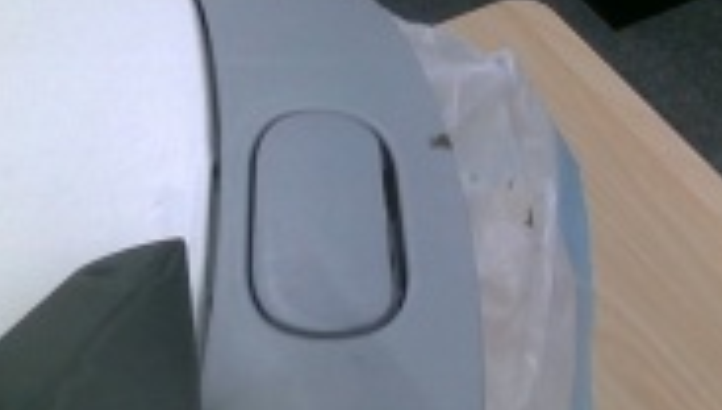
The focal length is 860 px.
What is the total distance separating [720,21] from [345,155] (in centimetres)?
152.5

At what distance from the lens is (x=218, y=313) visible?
11.4 centimetres

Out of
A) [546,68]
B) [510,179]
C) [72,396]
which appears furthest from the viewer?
[546,68]

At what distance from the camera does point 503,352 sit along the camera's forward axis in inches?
6.19

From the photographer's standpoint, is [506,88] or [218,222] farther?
[506,88]

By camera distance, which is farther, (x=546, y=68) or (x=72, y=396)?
(x=546, y=68)

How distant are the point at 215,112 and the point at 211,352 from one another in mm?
44

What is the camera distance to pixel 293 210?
12.5cm

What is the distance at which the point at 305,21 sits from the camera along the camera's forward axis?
6.13 inches

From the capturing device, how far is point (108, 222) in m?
0.108

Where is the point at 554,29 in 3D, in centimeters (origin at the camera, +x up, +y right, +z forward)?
(10.9, 12.1, 52.7)

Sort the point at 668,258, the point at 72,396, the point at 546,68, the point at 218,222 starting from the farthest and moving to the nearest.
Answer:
the point at 546,68 > the point at 668,258 > the point at 218,222 > the point at 72,396

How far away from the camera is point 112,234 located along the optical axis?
0.348ft

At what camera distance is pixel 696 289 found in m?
0.397

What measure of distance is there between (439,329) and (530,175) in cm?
7.2

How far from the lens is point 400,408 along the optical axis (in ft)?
0.350

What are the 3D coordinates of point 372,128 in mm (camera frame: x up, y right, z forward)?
(12, 2, 139)

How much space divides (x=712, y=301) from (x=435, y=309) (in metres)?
0.320

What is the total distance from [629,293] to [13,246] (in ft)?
1.118

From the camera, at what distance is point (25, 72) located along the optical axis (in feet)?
0.456

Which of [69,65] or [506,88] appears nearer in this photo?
[69,65]

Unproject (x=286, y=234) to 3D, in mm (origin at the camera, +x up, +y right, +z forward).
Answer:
(-4, -10, 122)

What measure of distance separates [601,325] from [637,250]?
0.160ft
